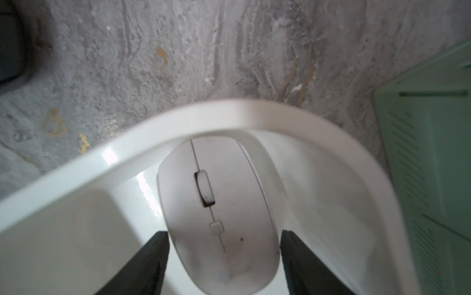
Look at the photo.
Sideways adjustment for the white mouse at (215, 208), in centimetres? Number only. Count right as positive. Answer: -1.1
